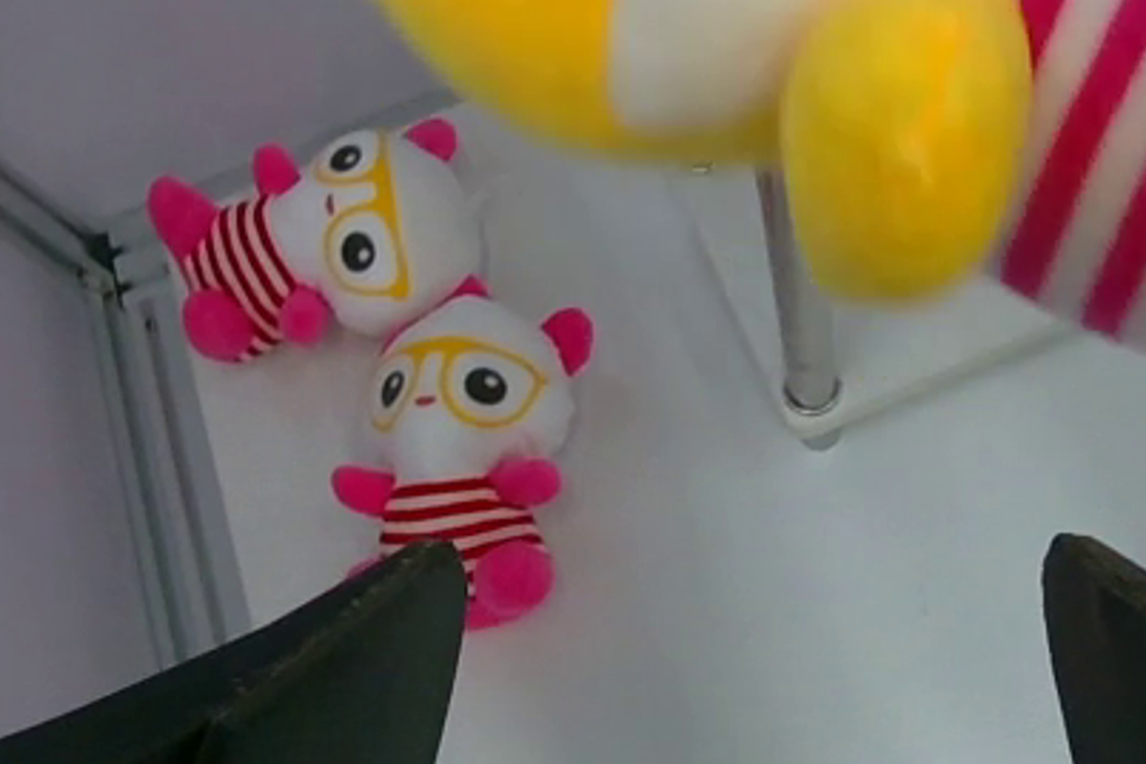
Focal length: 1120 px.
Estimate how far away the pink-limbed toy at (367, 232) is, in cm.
65.6
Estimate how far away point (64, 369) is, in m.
0.687
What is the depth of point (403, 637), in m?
0.125
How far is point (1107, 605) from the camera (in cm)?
12.2
